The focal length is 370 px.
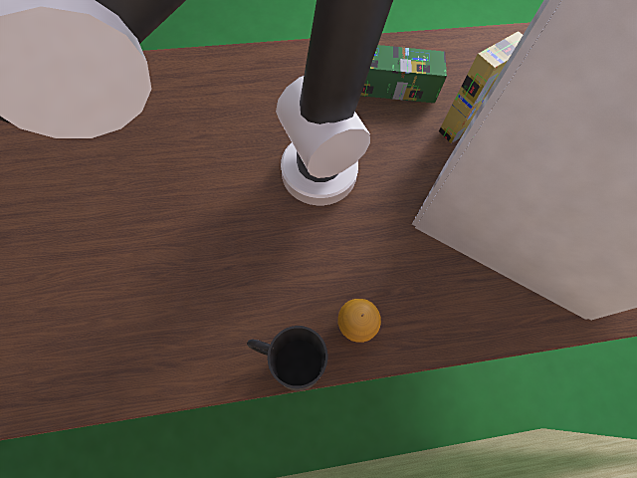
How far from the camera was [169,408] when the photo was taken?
532mm

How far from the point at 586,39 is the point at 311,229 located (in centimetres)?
44.8

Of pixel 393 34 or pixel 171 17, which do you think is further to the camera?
pixel 171 17

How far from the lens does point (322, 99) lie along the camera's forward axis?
0.485m

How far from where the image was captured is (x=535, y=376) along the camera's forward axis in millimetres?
1224

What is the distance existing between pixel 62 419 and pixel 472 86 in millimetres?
815

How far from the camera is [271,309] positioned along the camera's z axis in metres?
0.595

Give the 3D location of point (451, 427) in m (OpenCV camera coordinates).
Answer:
(0.416, 0.590, 1.153)

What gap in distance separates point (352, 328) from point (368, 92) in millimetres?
500

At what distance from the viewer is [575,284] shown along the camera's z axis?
55.0cm

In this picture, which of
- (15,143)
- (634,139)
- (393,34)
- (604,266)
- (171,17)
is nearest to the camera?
(634,139)

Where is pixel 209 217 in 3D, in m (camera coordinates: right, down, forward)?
(-0.194, -0.038, 0.656)

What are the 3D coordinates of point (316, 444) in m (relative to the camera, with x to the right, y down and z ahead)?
(-0.008, 0.625, 1.121)

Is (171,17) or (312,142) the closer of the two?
(312,142)

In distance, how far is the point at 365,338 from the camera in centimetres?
54.0

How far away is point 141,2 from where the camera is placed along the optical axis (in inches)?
10.18

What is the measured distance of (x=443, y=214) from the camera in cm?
58.7

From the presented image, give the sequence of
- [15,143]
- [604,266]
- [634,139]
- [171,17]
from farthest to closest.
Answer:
[171,17], [15,143], [604,266], [634,139]

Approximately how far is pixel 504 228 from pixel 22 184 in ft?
2.697

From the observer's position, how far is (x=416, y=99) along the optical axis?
77.7 centimetres

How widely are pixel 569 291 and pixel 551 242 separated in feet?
0.399

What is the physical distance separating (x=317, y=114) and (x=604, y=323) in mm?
575

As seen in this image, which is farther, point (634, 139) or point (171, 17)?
point (171, 17)
